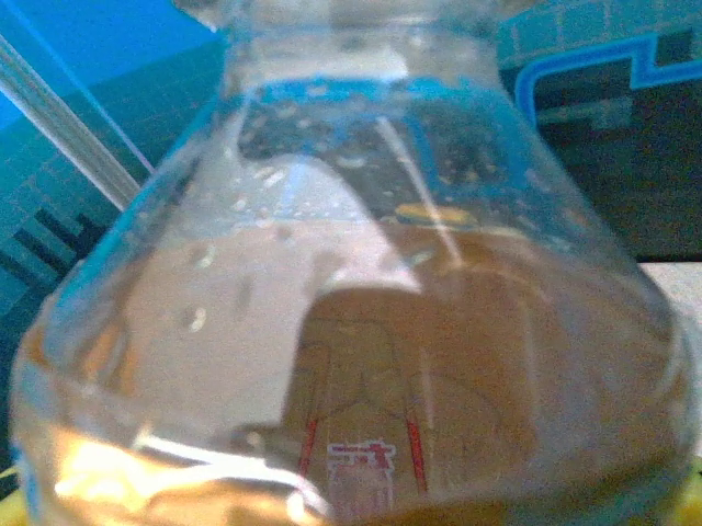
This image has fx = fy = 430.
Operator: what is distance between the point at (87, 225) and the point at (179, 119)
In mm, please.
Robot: About 264 millimetres, straight-line.
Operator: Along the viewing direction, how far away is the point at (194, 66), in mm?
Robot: It's roughly 538 millimetres from the lens.
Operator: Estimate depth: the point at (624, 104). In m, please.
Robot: Roughly 0.417 metres from the viewpoint.
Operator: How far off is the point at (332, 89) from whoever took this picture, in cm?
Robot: Roughly 28.8 centimetres from the viewpoint.
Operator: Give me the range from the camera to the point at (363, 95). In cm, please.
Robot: 28.8 centimetres from the camera.
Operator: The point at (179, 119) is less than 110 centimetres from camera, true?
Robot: yes
